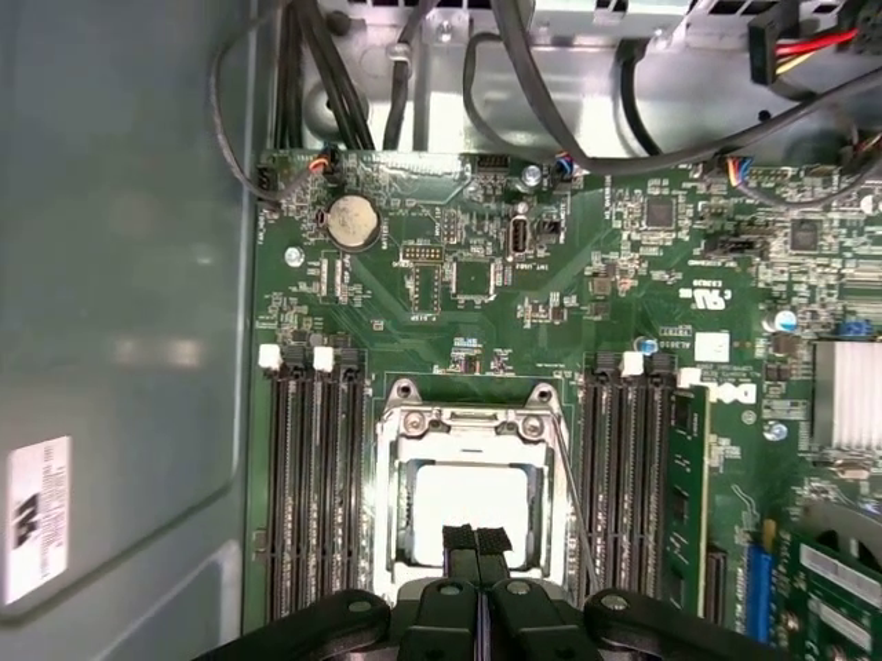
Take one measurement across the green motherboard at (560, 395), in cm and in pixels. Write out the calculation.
Actual size ≈ 22.5 cm
Edge pixels: (251, 390), (812, 400)
Size in pixels = √((812 − 251)² + (400 − 390)²) = 561 px
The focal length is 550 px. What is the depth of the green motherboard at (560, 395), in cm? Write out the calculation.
Distance = focal length × actual size / size in pixels = 550 × 22.5 / 561 = 22.1 cm
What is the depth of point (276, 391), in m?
0.22
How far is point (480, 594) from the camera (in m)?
0.12
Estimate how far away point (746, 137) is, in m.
0.20
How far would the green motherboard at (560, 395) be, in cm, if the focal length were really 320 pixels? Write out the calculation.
Distance = focal length × actual size / size in pixels = 320 × 22.5 / 561 = 12.8 cm
